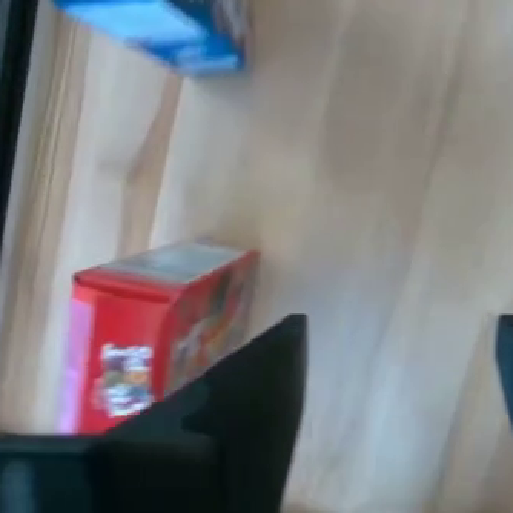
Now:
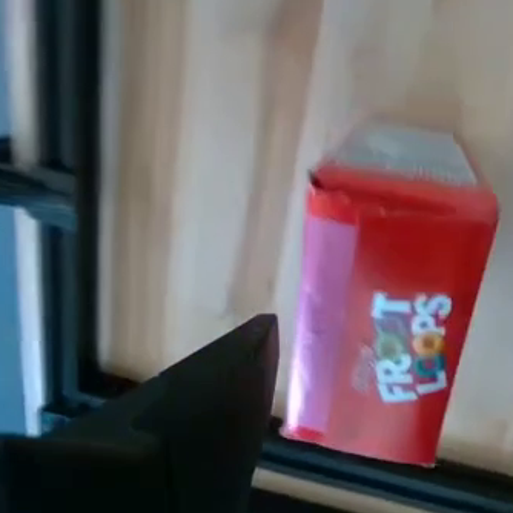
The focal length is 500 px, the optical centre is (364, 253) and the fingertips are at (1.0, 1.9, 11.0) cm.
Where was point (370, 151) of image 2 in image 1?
[149, 261]
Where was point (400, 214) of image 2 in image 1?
[120, 298]
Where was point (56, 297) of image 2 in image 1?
out of view
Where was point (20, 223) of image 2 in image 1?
out of view
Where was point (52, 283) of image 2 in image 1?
out of view
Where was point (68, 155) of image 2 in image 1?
out of view
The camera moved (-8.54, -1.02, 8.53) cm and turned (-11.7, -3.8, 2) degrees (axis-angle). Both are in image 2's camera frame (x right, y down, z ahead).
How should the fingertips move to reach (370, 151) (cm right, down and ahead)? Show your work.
Same point in image 1: (149, 261)
Lens distortion: small
With the camera's turn undone = (149, 261) rotated by (11.7, 3.8, -2) degrees = (183, 166)
Shift in x = 183 - 370 = -187 px
Pixels from centre = 183 - 364 = -181 px
Depth = (focal length * move right - pixels from centre * move ahead) / shift = (500 * (-8.54) - (-181) * 8.53) / (-187) = (-4270 - (-1543.93)) / (-187) = -2726.07 / (-187) = 14.6 cm
Right of the camera = (x - centre x) * depth / focal length = (370 - 364) * 14.6 / 500 = 0.2 cm
Down from the camera = (y - centre y) * depth / focal length = (151 - 253) * 14.6 / 500 = -3.0 cm
From the fingertips = (right, down, depth) - fingertips = (0.2, -3.0, 14.6) - (1.0, 1.9, 11.0) = (-0.8, -4.9, 3.6) cm
If I closed now, would that point be between the fingertips? no
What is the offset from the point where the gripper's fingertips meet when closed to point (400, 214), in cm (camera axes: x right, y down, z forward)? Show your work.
Same point in image 1: (120, 298)
Lens distortion: small
With the camera's turn undone = (120, 298) rotated by (11.7, 3.8, -2) degrees = (160, 203)
Shift in x = 160 - 400 = -240 px
Pixels from centre = 160 - 364 = -204 px
Depth = (focal length * move right - pixels from centre * move ahead) / shift = (500 * (-8.54) - (-204) * 8.53) / (-240) = (-4270 - (-1740.12)) / (-240) = -2529.88 / (-240) = 10.5 cm
Right of the camera = (x - centre x) * depth / focal length = (400 - 364) * 10.5 / 500 = 0.8 cm
Down from the camera = (y - centre y) * depth / focal length = (214 - 253) * 10.5 / 500 = -0.8 cm
From the fingertips = (right, down, depth) - fingertips = (0.8, -0.8, 10.5) - (1.0, 1.9, 11.0) = (-0.2, -2.7, -0.5) cm
If I closed now, would that point be between the fingertips? no
